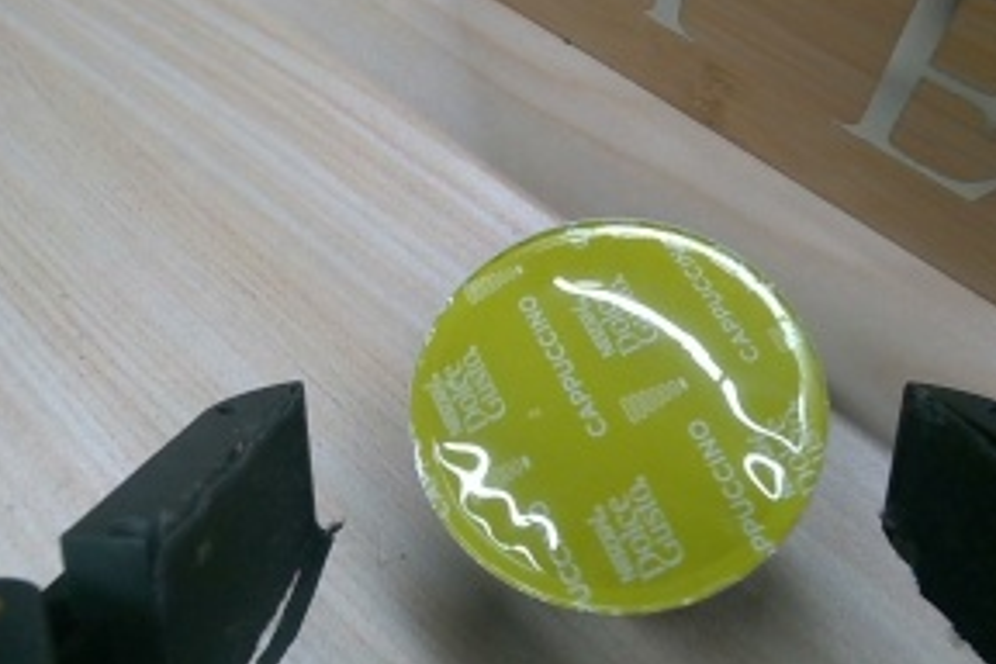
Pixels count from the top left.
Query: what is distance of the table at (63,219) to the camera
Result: ~6.3in
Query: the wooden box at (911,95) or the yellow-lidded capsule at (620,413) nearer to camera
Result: The yellow-lidded capsule
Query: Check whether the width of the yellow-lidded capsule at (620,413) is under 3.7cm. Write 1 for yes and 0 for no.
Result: 0
